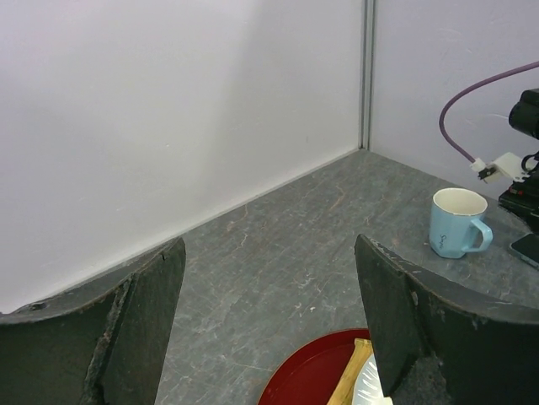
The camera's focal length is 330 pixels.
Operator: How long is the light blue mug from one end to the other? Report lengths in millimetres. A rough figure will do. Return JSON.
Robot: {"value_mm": 121}
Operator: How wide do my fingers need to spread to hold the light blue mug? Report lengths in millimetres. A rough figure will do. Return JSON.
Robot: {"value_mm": 84}
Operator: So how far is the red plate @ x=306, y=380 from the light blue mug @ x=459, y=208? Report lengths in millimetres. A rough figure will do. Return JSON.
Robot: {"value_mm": 390}
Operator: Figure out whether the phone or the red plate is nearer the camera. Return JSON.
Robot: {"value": "red plate"}
